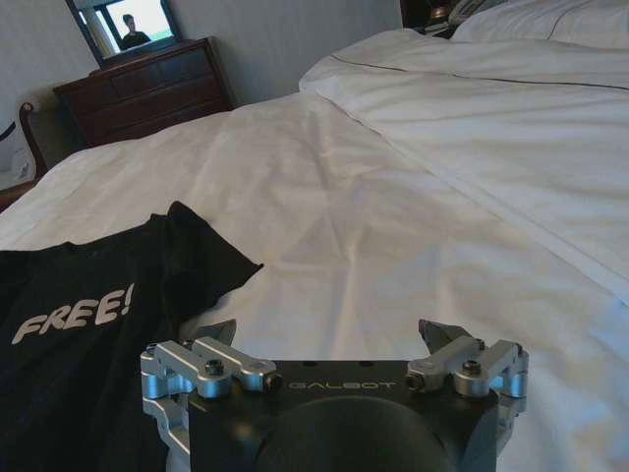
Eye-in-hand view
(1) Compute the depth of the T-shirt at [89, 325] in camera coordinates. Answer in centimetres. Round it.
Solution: 50 centimetres.
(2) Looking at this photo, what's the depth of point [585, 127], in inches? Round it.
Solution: Roughly 16 inches.
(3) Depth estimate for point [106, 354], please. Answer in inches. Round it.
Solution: Around 17 inches.
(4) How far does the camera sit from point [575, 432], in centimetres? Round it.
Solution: Depth: 24 centimetres.
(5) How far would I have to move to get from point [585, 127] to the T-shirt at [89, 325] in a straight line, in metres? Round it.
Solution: My estimate is 0.63 metres.
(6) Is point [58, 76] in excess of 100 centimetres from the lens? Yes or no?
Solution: yes
